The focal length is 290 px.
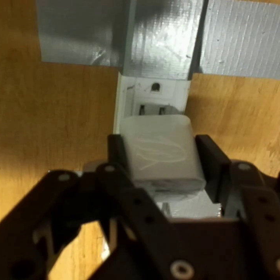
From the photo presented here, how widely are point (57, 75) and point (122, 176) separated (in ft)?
0.35

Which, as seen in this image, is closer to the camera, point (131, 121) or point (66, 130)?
point (131, 121)

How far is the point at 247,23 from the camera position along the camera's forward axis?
0.20 m

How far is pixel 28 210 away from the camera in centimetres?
9.3

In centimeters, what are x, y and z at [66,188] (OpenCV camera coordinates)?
(-2.8, 1.8, 10.7)

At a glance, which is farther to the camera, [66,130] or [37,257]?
[66,130]

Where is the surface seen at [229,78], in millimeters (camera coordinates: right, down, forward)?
(63, -44, 210)

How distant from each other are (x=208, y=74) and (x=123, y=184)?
0.416 feet

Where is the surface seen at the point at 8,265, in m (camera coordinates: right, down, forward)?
(-0.034, 0.033, 0.072)

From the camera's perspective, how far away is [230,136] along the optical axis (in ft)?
0.76

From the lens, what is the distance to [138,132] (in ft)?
0.56

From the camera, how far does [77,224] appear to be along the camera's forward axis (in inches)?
4.60

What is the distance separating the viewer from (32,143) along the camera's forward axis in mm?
211

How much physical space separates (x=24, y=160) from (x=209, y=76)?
0.499ft

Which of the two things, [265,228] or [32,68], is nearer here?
[265,228]

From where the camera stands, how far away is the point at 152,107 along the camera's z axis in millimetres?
183

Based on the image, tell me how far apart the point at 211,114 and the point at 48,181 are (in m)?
0.15

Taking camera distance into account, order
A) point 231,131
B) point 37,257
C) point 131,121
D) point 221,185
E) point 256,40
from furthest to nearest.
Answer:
point 231,131 > point 256,40 > point 131,121 > point 221,185 > point 37,257

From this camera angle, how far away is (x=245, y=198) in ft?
0.32

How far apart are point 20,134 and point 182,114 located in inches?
4.68

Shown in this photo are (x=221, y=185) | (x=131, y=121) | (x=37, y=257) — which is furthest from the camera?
(x=131, y=121)

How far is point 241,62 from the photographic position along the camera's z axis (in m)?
0.21

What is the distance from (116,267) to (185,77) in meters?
0.13
